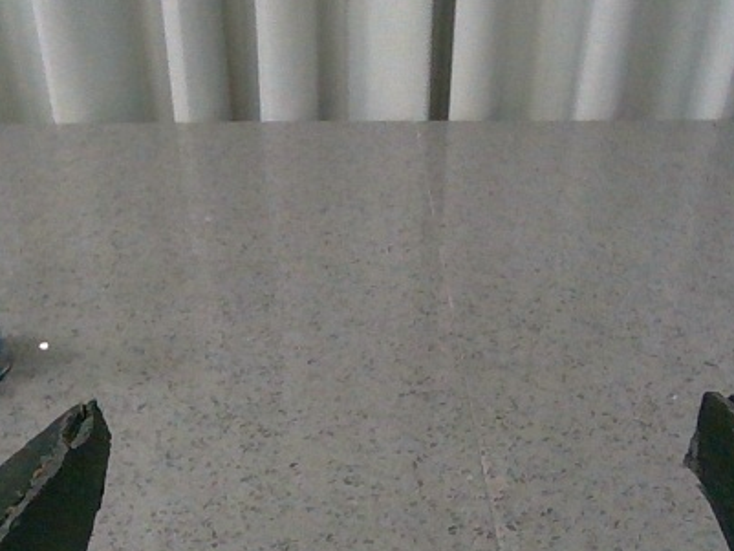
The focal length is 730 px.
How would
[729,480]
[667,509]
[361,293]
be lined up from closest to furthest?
[729,480]
[667,509]
[361,293]

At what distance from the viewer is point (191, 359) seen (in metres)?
0.369

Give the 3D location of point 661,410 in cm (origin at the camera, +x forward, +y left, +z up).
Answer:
(34.6, -13.6, -6.3)

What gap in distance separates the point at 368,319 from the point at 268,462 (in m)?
0.115

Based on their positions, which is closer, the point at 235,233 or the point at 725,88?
the point at 235,233

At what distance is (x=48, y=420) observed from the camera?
328mm

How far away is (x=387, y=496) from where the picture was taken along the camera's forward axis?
29.7cm

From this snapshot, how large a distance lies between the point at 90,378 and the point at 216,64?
16.15 inches

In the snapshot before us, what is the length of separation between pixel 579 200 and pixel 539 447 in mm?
265

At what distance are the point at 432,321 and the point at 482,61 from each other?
0.354 meters

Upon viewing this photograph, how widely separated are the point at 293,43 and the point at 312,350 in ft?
1.245

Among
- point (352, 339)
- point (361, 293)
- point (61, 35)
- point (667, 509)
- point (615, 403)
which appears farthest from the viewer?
point (61, 35)

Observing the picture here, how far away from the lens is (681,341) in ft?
1.290

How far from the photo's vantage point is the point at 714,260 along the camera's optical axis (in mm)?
466

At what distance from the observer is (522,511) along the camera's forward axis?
293mm

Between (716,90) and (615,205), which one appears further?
(716,90)

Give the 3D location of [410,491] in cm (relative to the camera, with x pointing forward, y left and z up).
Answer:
(30.1, -1.8, -8.8)

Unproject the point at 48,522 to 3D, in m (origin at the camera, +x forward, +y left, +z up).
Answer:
(0.080, 0.036, -0.028)

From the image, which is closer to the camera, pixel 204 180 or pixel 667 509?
pixel 667 509

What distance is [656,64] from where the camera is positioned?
2.262ft

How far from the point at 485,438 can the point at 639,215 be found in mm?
263

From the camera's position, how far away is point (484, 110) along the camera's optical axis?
699mm

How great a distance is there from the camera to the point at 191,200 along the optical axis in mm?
531
